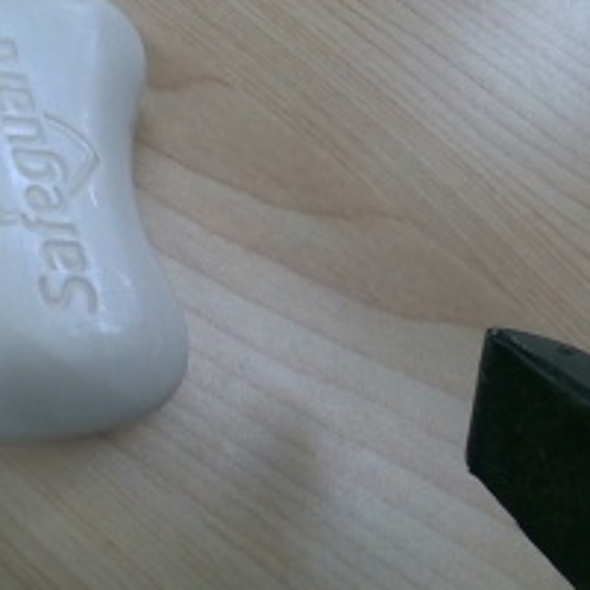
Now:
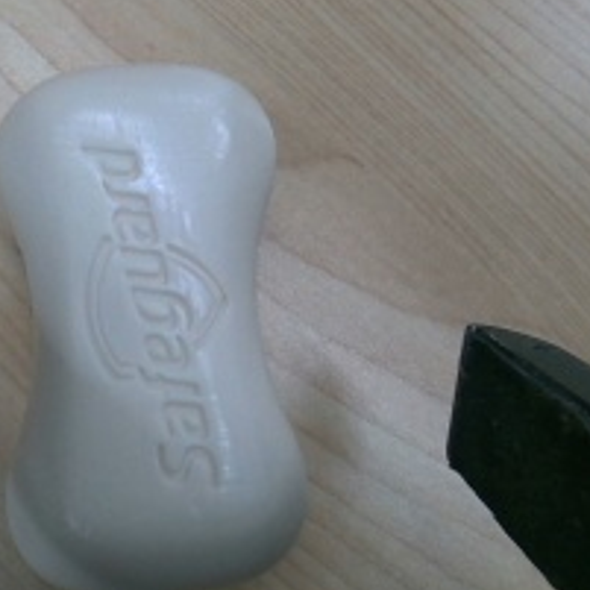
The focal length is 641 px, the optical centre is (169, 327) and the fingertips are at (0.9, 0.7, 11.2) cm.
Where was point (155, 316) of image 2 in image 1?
[34, 172]
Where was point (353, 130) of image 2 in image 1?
[222, 58]
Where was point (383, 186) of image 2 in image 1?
[250, 102]
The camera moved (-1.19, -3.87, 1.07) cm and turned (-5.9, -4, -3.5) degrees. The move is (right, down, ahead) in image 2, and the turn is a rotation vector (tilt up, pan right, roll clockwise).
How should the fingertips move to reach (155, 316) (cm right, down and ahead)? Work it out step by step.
Match in image 1: (34, 172)
Lens distortion: small
With the camera's turn undone = (34, 172) rotated by (5.9, 4, 3.5) degrees = (89, 96)
Disparity in y = 96 - 316 = -220 px
Pixels from centre = 96 - 327 = -231 px
Depth = (focal length * move down - pixels from centre * move ahead) / disparity = (641 * (-3.87) - (-231) * 1.07) / (-220) = (-2480.67 - (-247.17)) / (-220) = -2233.5 / (-220) = 10.2 cm
Right of the camera = (x - centre x) * depth / focal length = (155 - 169) * 10.2 / 641 = -0.2 cm
Down from the camera = (y - centre y) * depth / focal length = (316 - 327) * 10.2 / 641 = -0.2 cm
From the fingertips = (right, down, depth) - fingertips = (-0.2, -0.2, 10.2) - (0.9, 0.7, 11.2) = (-1.1, -0.9, -1.0) cm
Between the fingers? maybe
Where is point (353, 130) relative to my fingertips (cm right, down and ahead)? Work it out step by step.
Match in image 1: (222, 58)
Lens distortion: small
With the camera's turn undone = (222, 58) rotated by (5.9, 4, 3.5) degrees = (291, -21)
Disparity in y = -21 - 130 = -151 px
Pixels from centre = -21 - 327 = -348 px
Depth = (focal length * move down - pixels from centre * move ahead) / disparity = (641 * (-3.87) - (-348) * 1.07) / (-151) = (-2480.67 - (-372.36)) / (-151) = -2108.31 / (-151) = 14.0 cm
Right of the camera = (x - centre x) * depth / focal length = (353 - 169) * 14.0 / 641 = 4.0 cm
Down from the camera = (y - centre y) * depth / focal length = (130 - 327) * 14.0 / 641 = -4.3 cm
From the fingertips = (right, down, depth) - fingertips = (4.0, -4.3, 14.0) - (0.9, 0.7, 11.2) = (3.1, -5.0, 2.8) cm
Between the fingers? no
